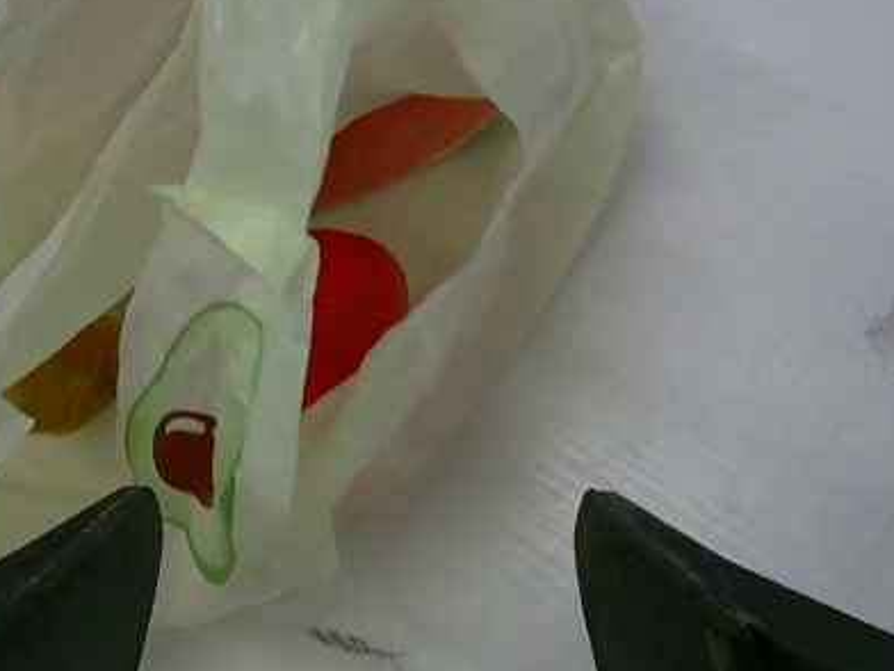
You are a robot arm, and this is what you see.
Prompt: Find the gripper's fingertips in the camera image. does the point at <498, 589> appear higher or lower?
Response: lower

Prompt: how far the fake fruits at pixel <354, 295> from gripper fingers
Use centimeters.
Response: 9.0 centimeters

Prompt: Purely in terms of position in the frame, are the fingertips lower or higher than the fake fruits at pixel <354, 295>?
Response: lower

